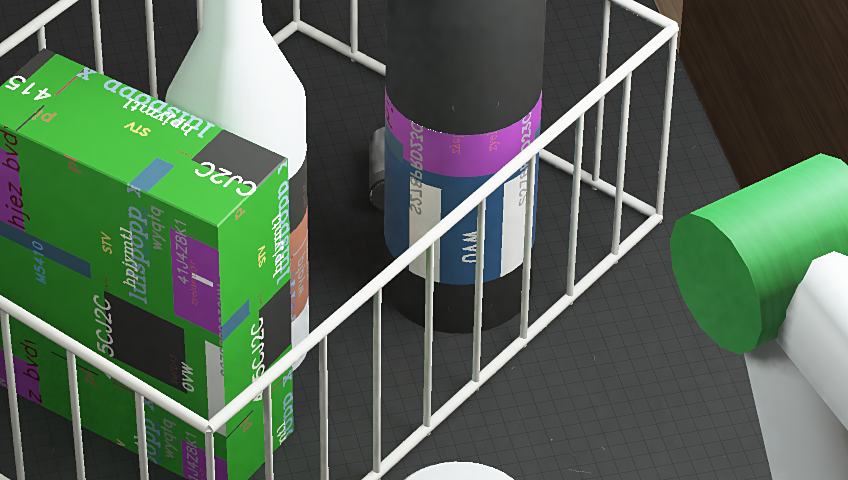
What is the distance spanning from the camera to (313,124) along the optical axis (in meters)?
2.10

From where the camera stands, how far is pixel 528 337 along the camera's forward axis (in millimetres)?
1960

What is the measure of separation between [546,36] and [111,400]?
0.44 m

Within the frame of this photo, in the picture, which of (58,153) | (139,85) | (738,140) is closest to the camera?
(58,153)

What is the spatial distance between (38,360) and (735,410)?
0.40 m

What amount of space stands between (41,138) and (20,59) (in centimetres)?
37.5

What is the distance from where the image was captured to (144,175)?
1.76 m

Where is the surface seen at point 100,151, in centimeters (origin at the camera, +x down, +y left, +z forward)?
(-4.6, 16.9, 176.9)

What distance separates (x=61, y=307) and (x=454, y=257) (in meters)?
0.23

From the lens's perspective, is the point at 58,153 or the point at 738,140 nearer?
the point at 58,153

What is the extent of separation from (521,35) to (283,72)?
0.13 meters

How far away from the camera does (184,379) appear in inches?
71.94

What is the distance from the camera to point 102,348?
185.4 cm

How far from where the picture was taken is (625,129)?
6.366 ft

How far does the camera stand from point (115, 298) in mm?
1819

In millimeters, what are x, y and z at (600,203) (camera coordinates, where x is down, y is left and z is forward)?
(-22, -107, 2052)

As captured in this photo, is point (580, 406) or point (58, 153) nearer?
point (58, 153)

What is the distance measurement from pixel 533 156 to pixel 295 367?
7.85 inches

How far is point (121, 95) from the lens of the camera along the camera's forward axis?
180.1 centimetres

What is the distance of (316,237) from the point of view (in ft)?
6.65

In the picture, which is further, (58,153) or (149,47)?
(149,47)

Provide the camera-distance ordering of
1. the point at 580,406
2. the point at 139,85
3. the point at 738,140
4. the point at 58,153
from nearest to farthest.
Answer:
the point at 58,153 < the point at 580,406 < the point at 139,85 < the point at 738,140

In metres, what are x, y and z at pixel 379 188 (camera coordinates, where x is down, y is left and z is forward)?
(-0.031, 0.027, 2.030)
